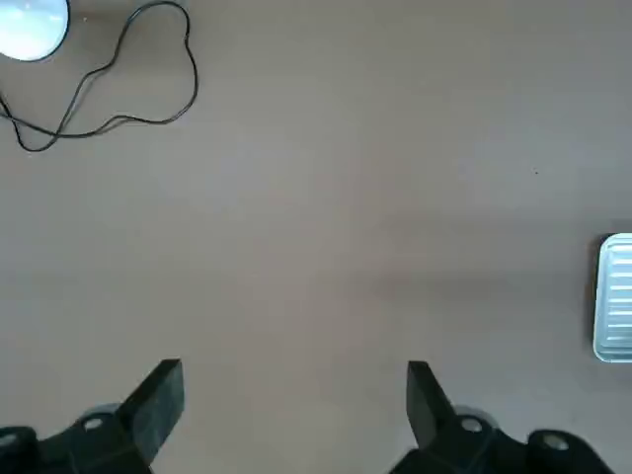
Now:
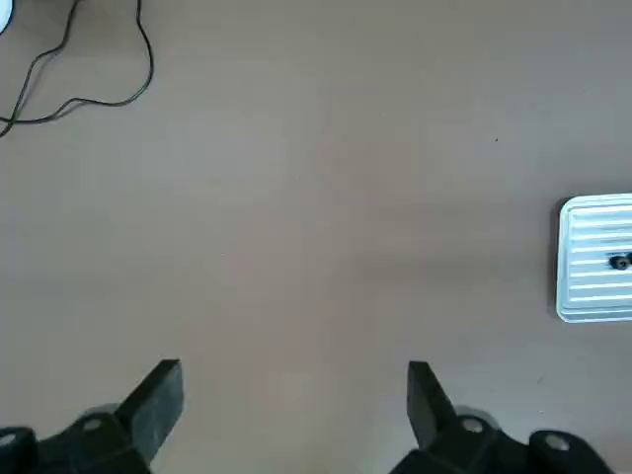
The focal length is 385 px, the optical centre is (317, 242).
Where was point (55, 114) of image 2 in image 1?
[99, 129]
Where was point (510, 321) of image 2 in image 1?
[543, 357]
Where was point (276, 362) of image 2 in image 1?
[303, 387]
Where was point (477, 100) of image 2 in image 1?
[519, 133]
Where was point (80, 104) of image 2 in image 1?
[124, 121]
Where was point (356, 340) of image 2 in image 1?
[385, 368]
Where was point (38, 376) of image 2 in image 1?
[61, 388]
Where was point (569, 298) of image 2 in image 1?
[607, 337]
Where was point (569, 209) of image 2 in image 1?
[610, 246]
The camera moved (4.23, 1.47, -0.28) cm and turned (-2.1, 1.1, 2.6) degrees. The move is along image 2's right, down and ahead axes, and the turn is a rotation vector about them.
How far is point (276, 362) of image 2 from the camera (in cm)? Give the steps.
In image 1: (303, 387)
Lens distortion: small
Without the rotation = (303, 387) rotated by (2.1, -1.1, -2.6) degrees = (302, 372)
Shift in x = 302 − 276 = 26 px
Pixels from centre = 302 − 317 = -15 px
Depth = (focal length × move right − pixels from centre × move ahead) / shift = (385 × 4.23 − (-15) × (-0.28)) / 26 = (1628.55 − 4.2) / 26 = 1624.35 / 26 = 62.5 cm
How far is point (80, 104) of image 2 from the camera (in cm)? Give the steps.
In image 1: (124, 121)
Lens distortion: small
Without the rotation = (124, 121) rotated by (2.1, -1.1, -2.6) degrees = (107, 113)
Shift in x = 107 − 80 = 27 px
Pixels from centre = 107 − 317 = -210 px
Depth = (focal length × move right − pixels from centre × move ahead) / shift = (385 × 4.23 − (-210) × (-0.28)) / 27 = (1628.55 − 58.8) / 27 = 1569.75 / 27 = 58.1 cm
